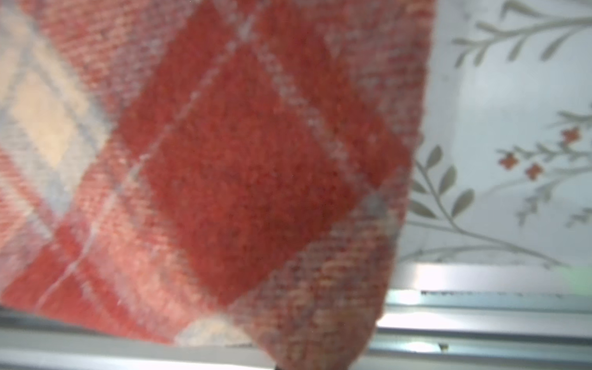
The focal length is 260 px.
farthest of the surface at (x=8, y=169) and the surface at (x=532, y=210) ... The surface at (x=8, y=169).
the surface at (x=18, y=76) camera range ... 8.1 centimetres.
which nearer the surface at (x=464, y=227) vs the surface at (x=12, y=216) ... The surface at (x=464, y=227).
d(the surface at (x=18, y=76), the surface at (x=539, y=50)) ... 13.9 centimetres.
